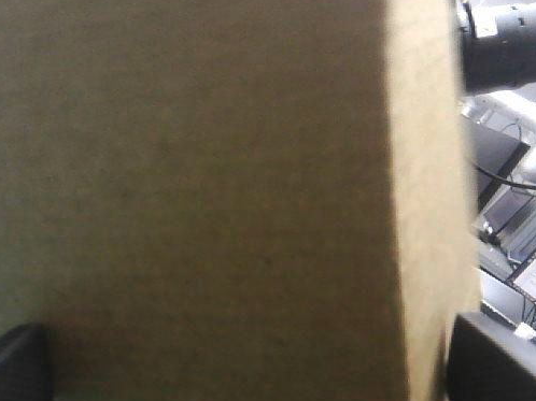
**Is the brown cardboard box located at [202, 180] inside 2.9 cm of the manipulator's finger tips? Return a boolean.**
False

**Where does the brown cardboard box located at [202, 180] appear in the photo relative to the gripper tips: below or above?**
Above

